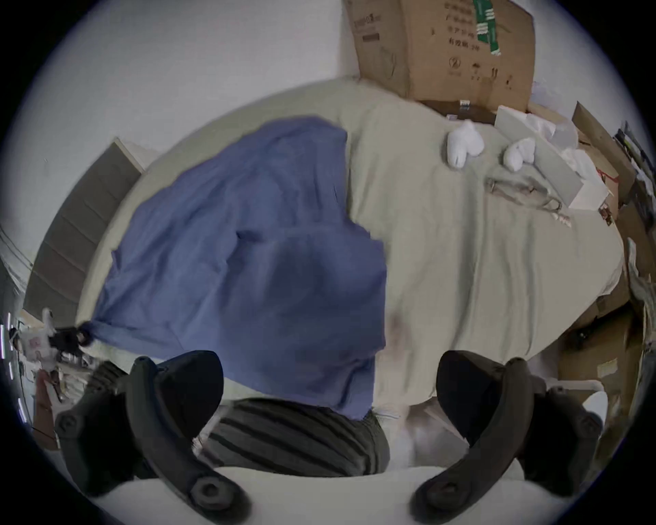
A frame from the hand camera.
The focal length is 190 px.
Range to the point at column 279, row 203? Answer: 23.5 cm
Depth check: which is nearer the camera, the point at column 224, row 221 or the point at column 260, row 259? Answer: The point at column 260, row 259
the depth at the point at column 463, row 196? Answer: 19.5 cm
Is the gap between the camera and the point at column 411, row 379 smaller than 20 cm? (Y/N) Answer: Y
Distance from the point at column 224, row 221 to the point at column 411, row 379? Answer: 28.4 cm
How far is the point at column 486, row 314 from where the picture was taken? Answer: 13.1 cm
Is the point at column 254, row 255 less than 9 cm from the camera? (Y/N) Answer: N
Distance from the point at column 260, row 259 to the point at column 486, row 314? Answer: 23.1 cm
